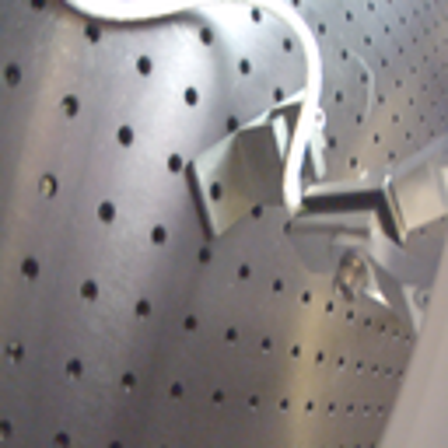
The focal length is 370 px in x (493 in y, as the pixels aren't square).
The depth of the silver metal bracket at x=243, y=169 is 0.178m.
